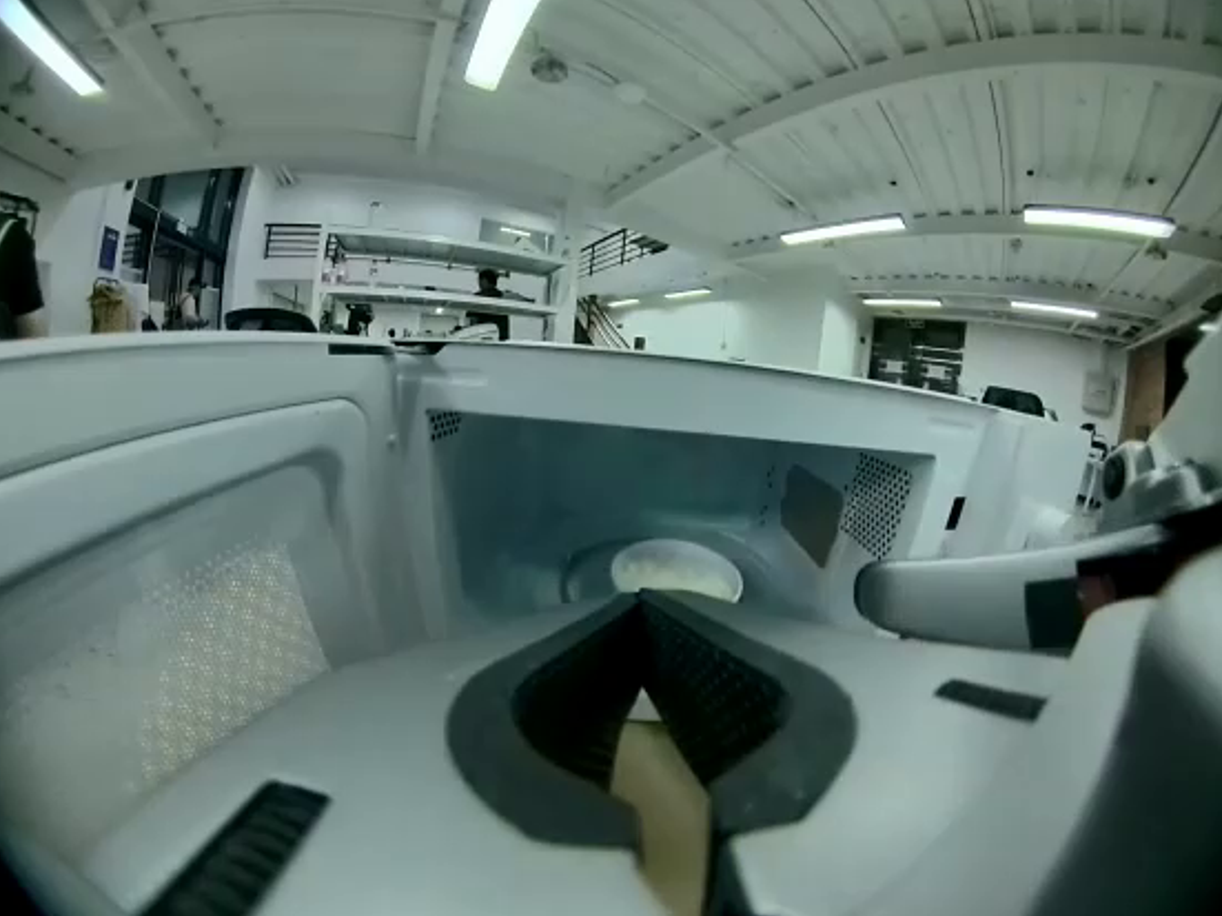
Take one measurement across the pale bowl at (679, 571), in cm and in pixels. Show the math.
Real size ≈ 10.2 cm
Edges: (613, 563), (739, 573)
Size in the image = √((739 − 613)² + (573 − 563)²) = 126 px
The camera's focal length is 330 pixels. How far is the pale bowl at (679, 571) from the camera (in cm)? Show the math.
Distance from the camera = focal length × real size ÷ size in the image = 330 × 10.2 ÷ 126 = 26.7 cm
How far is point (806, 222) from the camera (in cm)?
339.0
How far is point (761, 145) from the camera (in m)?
2.183
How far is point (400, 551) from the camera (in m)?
0.149
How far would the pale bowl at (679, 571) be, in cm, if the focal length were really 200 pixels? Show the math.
Distance from the camera = focal length × real size ÷ size in the image = 200 × 10.2 ÷ 126 = 16.2 cm
